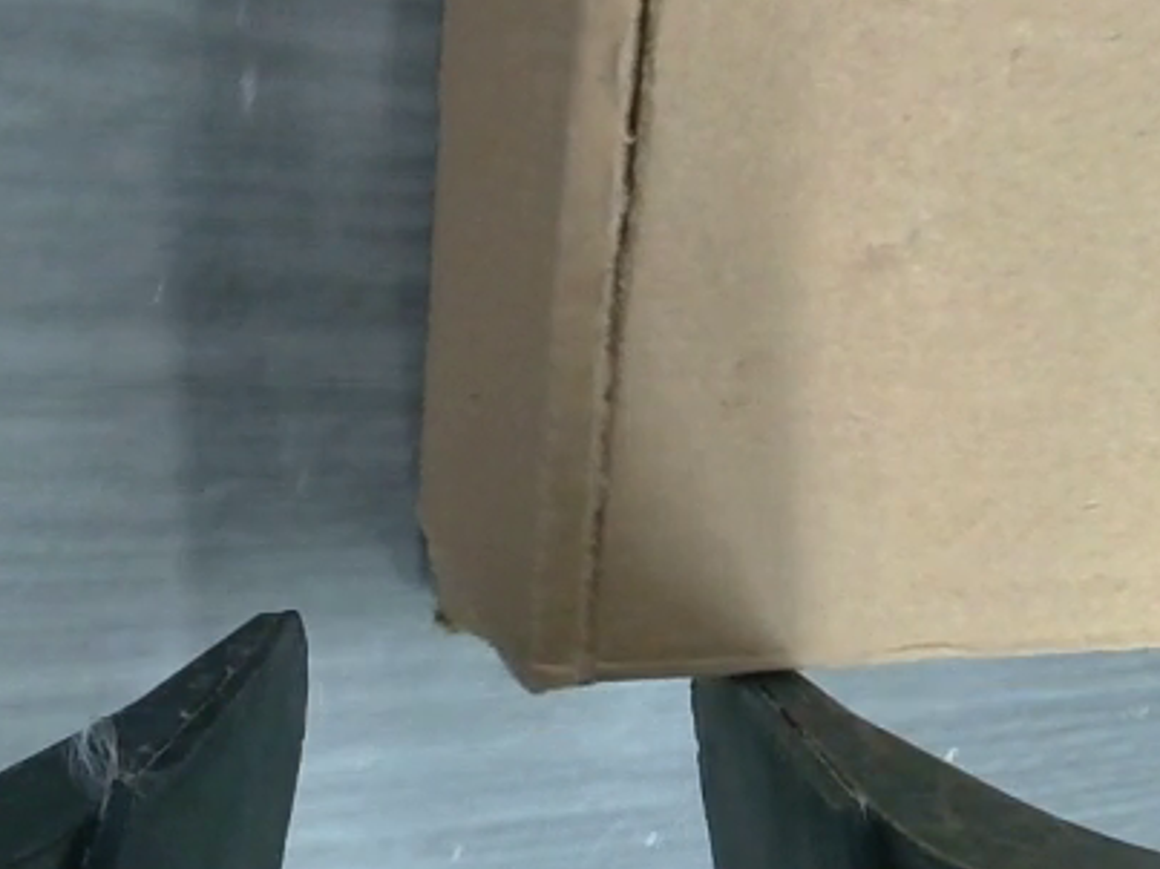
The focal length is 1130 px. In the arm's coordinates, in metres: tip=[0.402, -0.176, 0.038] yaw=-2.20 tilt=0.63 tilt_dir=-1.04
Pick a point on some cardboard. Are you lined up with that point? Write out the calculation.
Cardboard: pixel (928, 225)
Spot straight below the gripper: (442, 566)
Error right in the image ≈ 0.039 m
Error up in the image ≈ 0.055 m
Image right, in the arm's axes = (cos(yaw), sin(yaw)) = (cos(-2.20), sin(-2.20)) = (-0.589, -0.808)
Image up, in the arm's axes = (-sin(yaw), cos(yaw)) = (0.808, -0.589)
Move = error right × image right + error up × image up = 0.039 × (-0.589, -0.808) + 0.055 × (0.808, -0.589) = (0.021, -0.064) m
Target = tip + move = (0.402, -0.176) + (0.021, -0.064) = (0.423, -0.240) m
Distance to move = √(0.021² + (-0.064)²) = 0.067 m
Lined up (within 0.02 m)? 0.067 ≥ 0.02, so no
